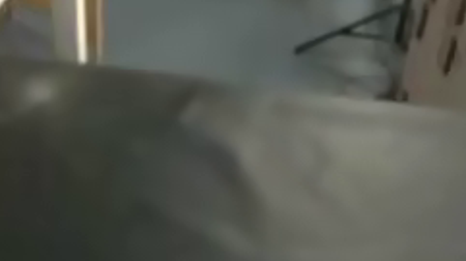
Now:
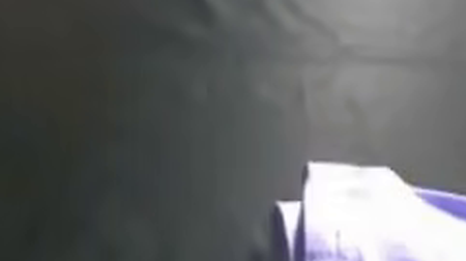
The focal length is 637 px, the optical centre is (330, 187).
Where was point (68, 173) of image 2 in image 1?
out of view
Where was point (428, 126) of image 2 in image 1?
out of view
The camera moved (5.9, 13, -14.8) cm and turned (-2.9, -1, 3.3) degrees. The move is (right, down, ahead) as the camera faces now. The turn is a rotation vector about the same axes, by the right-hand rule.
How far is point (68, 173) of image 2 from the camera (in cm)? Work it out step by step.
In image 1: out of view, so can't triangulate
Depth by eye: about 33.8 cm
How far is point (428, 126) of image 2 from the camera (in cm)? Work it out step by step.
In image 1: out of view, so can't triangulate
Depth by eye: about 41.4 cm
